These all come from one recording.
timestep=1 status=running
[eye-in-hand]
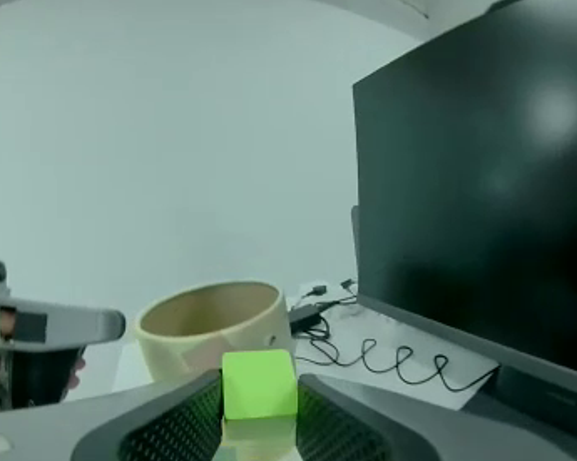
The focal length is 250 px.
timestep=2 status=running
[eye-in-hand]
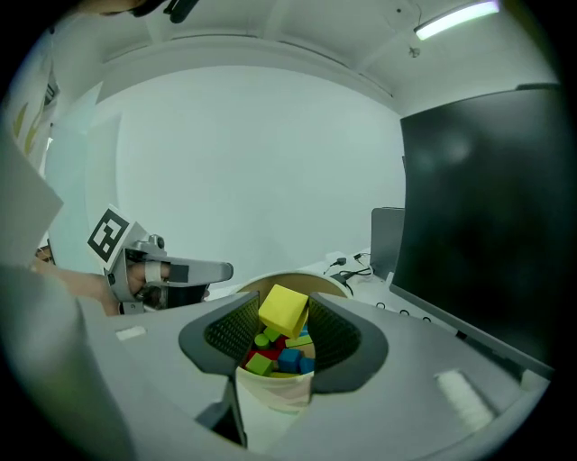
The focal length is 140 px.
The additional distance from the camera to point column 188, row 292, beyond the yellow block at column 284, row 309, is 4 cm.
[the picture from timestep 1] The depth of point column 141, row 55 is 106 cm.
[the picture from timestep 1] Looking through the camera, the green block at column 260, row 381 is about 10 cm away.
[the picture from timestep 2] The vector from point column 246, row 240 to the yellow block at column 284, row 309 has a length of 42 cm.
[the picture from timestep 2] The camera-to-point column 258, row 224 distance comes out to 50 cm.
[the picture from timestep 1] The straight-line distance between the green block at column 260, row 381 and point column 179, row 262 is 117 cm.
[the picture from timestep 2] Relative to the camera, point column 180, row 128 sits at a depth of 36 cm.
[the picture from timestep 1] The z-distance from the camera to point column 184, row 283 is 116 cm.
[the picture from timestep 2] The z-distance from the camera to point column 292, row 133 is 48 cm.
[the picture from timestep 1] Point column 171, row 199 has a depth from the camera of 114 cm.
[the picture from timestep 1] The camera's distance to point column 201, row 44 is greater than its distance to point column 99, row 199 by 22 cm.
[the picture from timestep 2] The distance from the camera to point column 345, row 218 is 60 cm.
